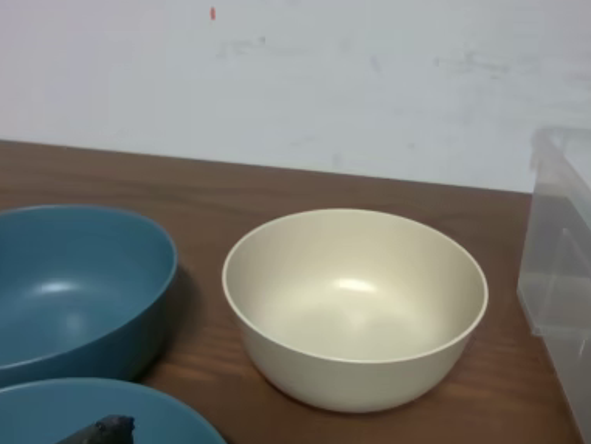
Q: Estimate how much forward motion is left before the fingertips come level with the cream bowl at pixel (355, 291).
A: That'd be 277 mm.
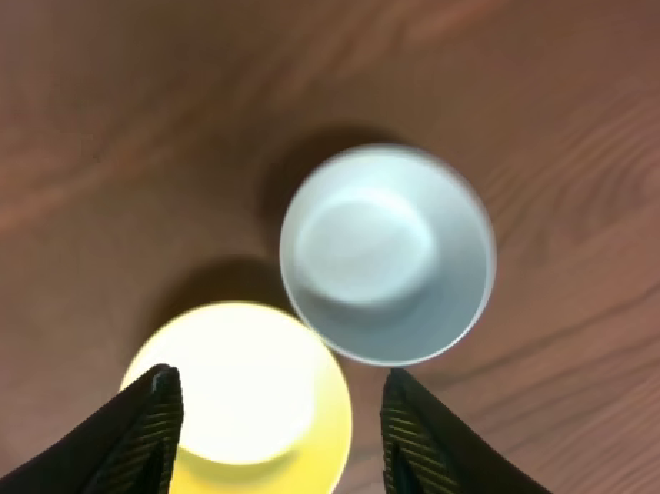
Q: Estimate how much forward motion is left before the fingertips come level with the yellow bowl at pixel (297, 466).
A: That'd be 112 mm.
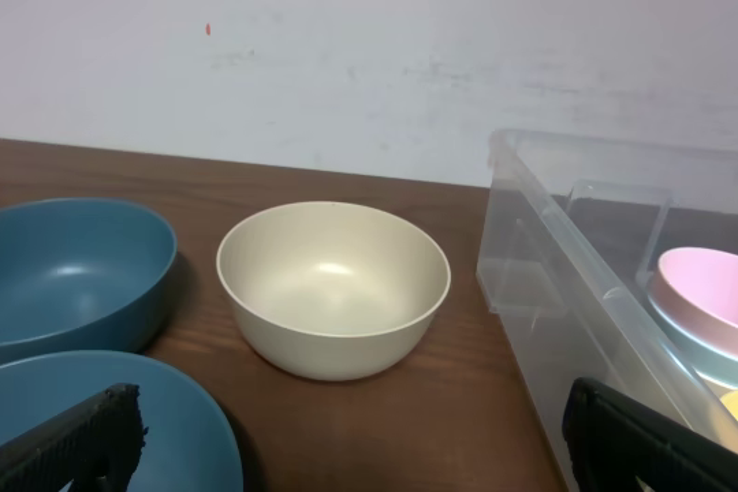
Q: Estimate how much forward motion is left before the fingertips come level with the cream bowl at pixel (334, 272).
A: That'd be 278 mm.
